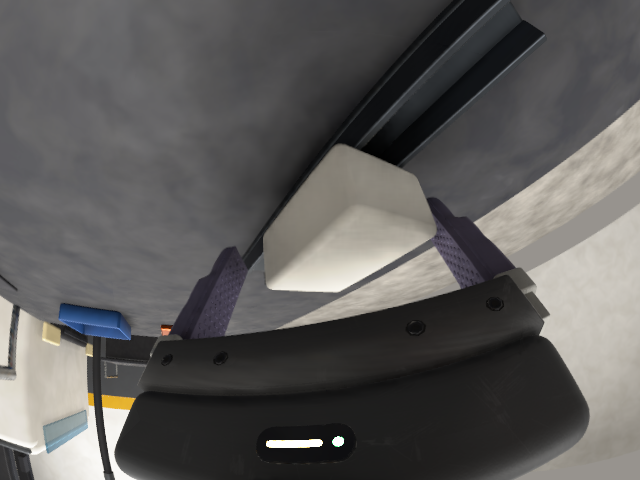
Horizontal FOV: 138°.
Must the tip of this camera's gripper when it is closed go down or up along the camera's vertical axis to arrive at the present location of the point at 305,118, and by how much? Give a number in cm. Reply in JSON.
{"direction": "up", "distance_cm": 5.2}

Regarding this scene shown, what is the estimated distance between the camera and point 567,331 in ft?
12.64

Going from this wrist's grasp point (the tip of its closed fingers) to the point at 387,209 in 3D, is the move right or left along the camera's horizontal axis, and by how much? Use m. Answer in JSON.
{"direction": "right", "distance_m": 0.019}

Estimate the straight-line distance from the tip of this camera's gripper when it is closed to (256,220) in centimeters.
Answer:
5.6

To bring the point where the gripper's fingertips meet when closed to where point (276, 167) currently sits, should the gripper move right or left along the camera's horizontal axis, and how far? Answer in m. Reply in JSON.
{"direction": "left", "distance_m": 0.028}

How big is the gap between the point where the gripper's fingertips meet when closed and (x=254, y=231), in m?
0.07

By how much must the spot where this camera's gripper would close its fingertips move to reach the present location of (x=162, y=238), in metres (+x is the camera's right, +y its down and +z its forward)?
(-0.124, 0.000, 0.025)

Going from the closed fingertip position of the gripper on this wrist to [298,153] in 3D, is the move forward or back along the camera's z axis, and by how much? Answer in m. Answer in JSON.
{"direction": "back", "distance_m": 0.024}

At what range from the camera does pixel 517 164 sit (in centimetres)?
15.4

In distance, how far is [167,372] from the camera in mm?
62

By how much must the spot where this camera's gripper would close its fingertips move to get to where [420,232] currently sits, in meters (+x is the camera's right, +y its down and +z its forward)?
(0.036, -0.002, -0.050)

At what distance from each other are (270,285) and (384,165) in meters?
0.08

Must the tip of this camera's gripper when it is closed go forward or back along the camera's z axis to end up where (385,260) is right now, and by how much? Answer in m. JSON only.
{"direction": "back", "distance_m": 0.029}

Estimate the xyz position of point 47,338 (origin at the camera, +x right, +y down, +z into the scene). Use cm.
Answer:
(-187.4, 67.7, 104.4)

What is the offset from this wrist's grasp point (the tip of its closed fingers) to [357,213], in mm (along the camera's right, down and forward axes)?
(7, -7, -68)

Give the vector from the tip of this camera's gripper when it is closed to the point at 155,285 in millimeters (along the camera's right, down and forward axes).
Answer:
(-191, 53, 106)

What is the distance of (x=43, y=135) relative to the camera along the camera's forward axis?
0.07 m

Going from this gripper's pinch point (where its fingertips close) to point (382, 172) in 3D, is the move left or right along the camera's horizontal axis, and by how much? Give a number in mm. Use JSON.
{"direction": "right", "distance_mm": 20}

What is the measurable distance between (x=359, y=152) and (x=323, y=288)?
0.08m

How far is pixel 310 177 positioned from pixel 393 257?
5.3 centimetres
